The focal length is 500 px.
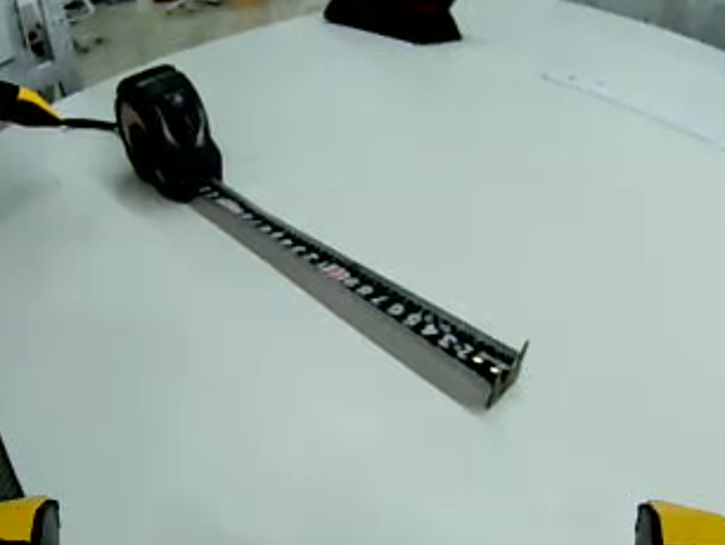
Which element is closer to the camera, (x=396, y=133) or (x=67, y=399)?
(x=67, y=399)

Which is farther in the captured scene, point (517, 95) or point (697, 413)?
point (517, 95)

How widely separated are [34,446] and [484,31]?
0.686 metres

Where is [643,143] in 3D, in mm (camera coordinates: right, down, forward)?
(247, -111, 381)

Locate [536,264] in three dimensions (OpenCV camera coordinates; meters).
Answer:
(0.098, -0.004, 0.270)

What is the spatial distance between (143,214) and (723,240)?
15.85 inches

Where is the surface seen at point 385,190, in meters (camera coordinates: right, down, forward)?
(0.015, -0.054, 0.326)

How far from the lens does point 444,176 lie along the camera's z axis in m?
0.340

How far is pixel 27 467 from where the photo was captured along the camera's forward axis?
17.6cm

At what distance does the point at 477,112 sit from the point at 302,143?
0.518 feet

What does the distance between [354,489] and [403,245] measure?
14.8 centimetres

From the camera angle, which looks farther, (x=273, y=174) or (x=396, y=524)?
(x=273, y=174)

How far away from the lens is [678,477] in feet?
0.554

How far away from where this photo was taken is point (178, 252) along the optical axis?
0.939 ft

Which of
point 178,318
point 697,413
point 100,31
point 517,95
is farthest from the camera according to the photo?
point 100,31

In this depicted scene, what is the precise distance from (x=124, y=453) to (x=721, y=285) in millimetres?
335

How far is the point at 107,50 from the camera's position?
120.73 inches

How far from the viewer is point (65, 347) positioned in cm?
23.1

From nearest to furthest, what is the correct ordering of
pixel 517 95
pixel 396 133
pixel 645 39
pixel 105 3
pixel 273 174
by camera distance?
pixel 273 174
pixel 396 133
pixel 517 95
pixel 645 39
pixel 105 3

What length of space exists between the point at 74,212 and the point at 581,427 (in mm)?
353

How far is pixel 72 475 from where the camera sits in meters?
0.176

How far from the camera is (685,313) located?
0.236 metres

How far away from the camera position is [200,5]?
389.2 centimetres
